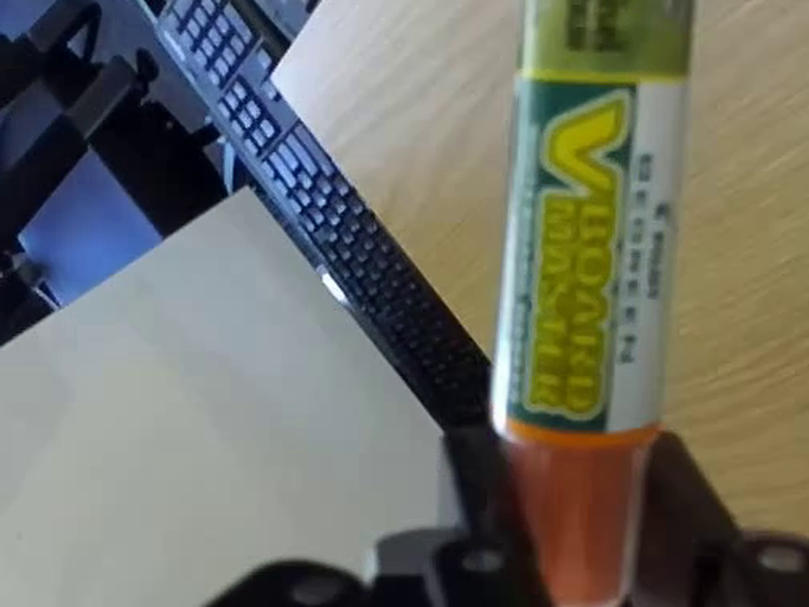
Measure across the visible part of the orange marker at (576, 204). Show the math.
Physical span ~ 2.0 cm
Endpoints: (508, 199), (674, 212)
Apparent span = sqrt((674 - 508)**2 + (212 - 199)**2) = 167 px
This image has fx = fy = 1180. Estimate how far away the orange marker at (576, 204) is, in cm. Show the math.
Depth = focal length * physical span / apparent span = 1180 * 2.0 / 167 = 14.1 cm
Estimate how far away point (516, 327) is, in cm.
15.2
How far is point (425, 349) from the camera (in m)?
0.879
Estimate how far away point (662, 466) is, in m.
0.155
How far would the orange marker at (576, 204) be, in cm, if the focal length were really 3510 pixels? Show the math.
Depth = focal length * physical span / apparent span = 3510 * 2.0 / 167 = 42.0 cm
